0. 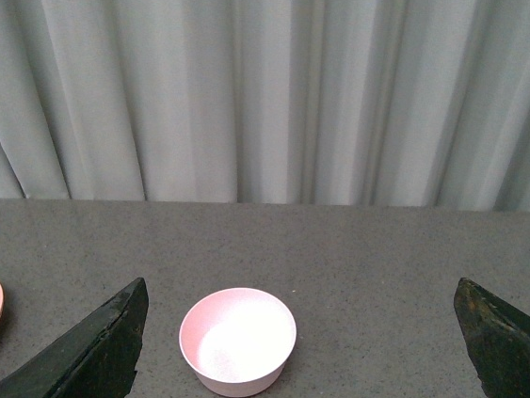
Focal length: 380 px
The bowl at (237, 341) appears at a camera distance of 0.428 m.
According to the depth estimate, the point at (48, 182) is 0.690 m from the camera.
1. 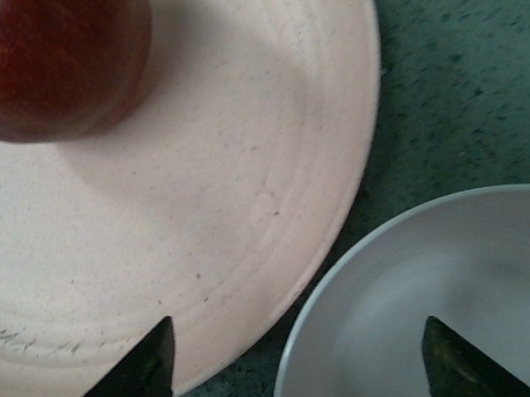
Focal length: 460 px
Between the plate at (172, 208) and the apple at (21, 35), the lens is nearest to the apple.
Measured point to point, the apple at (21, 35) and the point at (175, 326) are 0.098 m apart.
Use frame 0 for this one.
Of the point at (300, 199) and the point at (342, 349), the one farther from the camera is the point at (300, 199).
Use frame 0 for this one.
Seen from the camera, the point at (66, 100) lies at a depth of 0.587 m.
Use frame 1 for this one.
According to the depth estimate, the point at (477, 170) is 0.159 m from the camera.
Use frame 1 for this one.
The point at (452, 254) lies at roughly 0.146 m from the camera.
